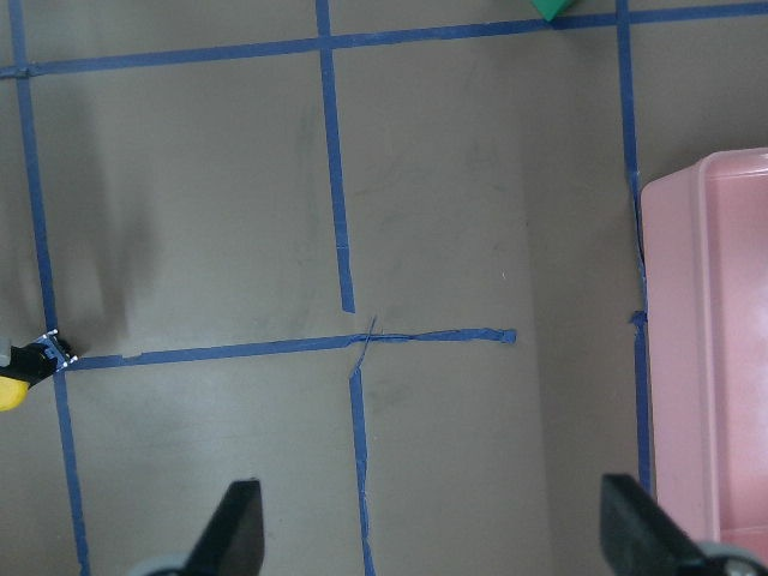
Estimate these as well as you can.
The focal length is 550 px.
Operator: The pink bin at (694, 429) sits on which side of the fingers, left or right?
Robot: I'd say right.
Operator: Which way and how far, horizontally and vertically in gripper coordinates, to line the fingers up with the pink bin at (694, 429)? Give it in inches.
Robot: It's 8.0 inches right and 2.4 inches down in the gripper's frame.
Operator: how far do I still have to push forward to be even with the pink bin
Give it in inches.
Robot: 8.8 inches forward.
